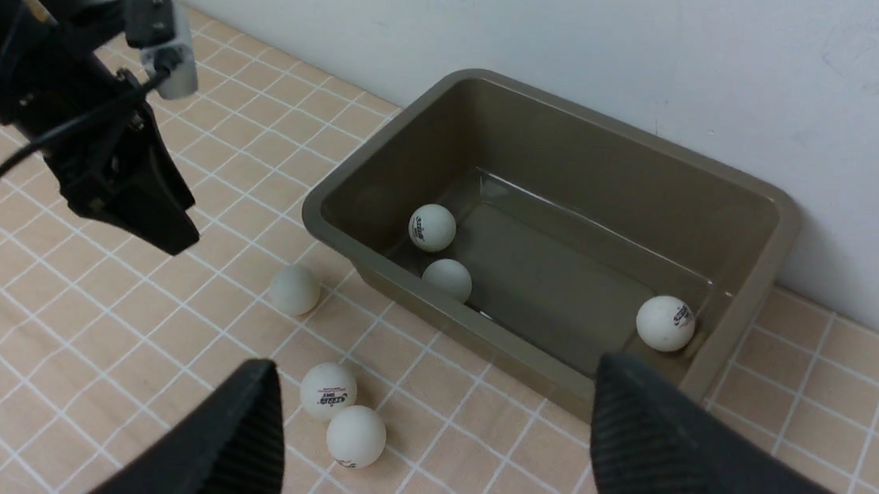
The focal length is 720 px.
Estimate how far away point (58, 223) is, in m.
0.663
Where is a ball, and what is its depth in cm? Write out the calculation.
Position in the image: (355, 431)
Edge pixels: (335, 459), (378, 415)
Size in the image = √((378 - 335)² + (459 - 415)²) = 62 px
Actual size ≈ 3.9 cm
Distance = focal length × actual size / size in the image = 720 × 3.9 / 62 = 45.3 cm
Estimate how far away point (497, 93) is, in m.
0.622
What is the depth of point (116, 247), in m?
0.641
